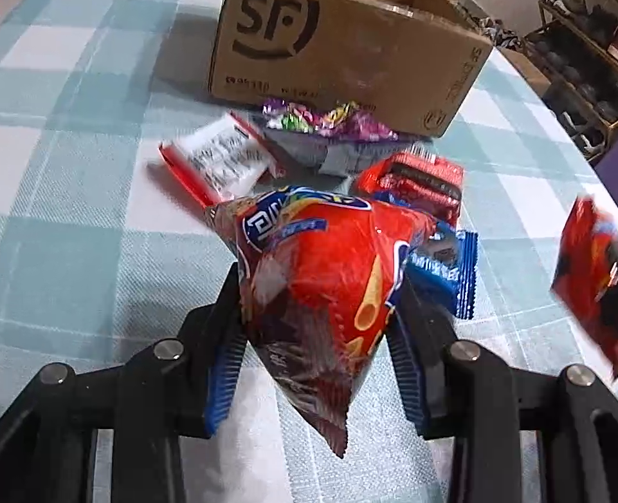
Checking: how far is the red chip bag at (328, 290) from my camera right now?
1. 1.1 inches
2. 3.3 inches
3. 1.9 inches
2.
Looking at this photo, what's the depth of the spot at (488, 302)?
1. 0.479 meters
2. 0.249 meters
2.
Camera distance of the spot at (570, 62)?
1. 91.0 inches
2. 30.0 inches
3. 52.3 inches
3.
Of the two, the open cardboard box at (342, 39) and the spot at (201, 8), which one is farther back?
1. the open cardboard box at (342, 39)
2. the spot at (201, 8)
2.
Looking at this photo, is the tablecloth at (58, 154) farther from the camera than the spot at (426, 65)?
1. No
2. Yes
1.
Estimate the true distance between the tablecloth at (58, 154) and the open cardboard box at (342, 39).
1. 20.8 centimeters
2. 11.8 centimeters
1.
